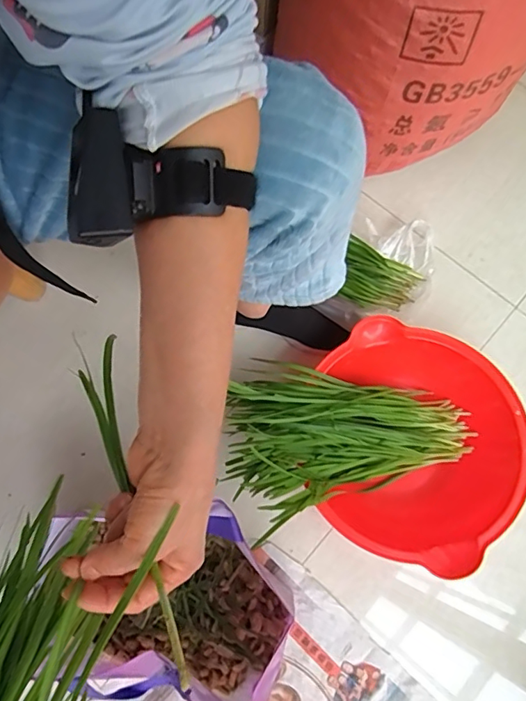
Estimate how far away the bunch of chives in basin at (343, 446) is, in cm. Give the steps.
Edges: (234, 498), (451, 403)
Actual span ≈ 31.2 cm
Span in pixels = √((451 − 234)² + (498 − 403)²) = 237 px
Focal length ≈ 510 px
Depth = focal length × actual span / span in pixels = 510 × 31.2 / 237 = 67.1 cm
